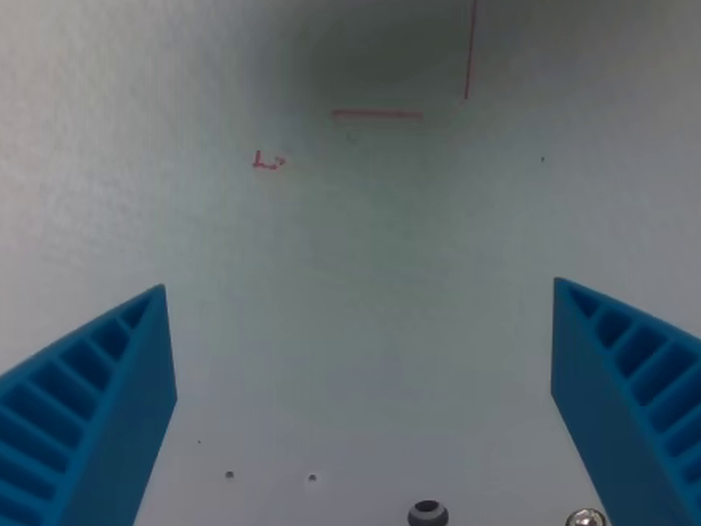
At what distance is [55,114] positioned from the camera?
360 millimetres

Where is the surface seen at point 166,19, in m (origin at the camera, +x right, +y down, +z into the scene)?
(-0.066, -0.087, 0.346)

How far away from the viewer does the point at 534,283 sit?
0.390 metres

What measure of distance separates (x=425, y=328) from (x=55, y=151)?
16.1cm

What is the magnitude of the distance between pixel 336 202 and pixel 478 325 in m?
0.079

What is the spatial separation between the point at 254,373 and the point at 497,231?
11.7 cm

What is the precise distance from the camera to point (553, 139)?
0.365 meters

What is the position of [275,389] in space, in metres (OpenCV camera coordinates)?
(-0.032, 0.053, 0.410)

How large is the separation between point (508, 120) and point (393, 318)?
0.093 metres

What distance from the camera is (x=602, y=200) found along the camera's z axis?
1.231ft

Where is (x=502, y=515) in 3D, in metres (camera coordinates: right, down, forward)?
(0.068, 0.113, 0.436)

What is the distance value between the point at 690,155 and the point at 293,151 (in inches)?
5.92

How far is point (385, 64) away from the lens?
353mm

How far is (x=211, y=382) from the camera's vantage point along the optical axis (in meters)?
0.408

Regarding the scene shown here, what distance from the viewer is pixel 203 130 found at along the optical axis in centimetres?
36.3

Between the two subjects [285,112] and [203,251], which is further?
[203,251]

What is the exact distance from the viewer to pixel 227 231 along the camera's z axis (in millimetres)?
380

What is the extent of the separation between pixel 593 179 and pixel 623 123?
0.024 metres

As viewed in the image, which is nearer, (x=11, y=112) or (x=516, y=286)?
(x=11, y=112)

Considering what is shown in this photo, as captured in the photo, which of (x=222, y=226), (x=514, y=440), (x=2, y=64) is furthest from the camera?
(x=514, y=440)

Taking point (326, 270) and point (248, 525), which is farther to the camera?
point (248, 525)

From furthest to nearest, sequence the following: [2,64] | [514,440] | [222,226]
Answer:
[514,440] → [222,226] → [2,64]

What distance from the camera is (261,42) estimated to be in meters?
0.350
